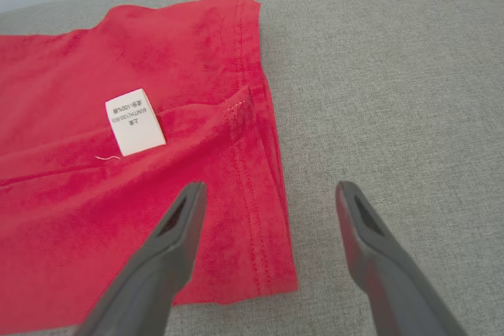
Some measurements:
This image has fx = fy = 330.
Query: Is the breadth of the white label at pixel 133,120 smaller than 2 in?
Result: Yes
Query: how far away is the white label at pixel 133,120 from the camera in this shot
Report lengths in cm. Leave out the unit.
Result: 17.7
